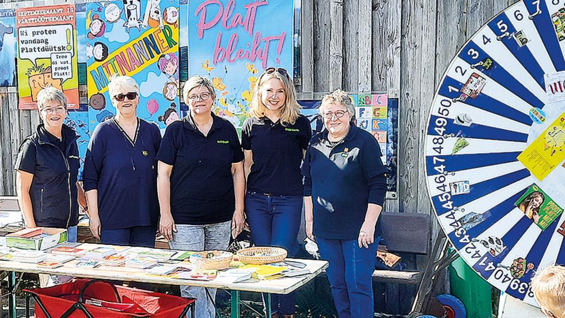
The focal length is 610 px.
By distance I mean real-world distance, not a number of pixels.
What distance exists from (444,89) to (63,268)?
79.8 inches

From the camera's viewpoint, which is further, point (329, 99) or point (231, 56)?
point (231, 56)

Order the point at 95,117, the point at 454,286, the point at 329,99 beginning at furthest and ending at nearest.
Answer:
the point at 95,117, the point at 454,286, the point at 329,99

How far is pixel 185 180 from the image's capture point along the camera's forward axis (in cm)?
355

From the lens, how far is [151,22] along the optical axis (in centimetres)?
491

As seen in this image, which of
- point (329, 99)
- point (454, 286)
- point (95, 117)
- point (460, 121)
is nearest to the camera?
point (460, 121)

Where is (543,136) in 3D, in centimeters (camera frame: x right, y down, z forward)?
(119, -10, 278)

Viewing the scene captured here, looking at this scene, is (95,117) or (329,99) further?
(95,117)

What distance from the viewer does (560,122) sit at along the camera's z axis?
2765 millimetres

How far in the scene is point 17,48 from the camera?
535 centimetres

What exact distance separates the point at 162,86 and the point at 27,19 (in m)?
1.43

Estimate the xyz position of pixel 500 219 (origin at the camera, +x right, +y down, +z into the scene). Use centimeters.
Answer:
(102, 29, 287)

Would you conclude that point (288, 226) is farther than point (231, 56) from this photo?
No

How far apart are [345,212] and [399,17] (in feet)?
5.57

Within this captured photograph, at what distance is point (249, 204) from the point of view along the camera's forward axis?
147 inches

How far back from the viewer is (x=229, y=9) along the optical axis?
15.4 feet

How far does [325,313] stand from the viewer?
447 cm

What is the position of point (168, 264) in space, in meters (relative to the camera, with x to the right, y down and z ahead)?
(-0.57, 0.53, 3.06)

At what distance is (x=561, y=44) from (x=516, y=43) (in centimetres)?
19

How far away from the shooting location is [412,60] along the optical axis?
14.3 feet

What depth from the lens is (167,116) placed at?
16.2 ft

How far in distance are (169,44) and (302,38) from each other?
43.0 inches

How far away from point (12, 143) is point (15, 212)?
0.77m
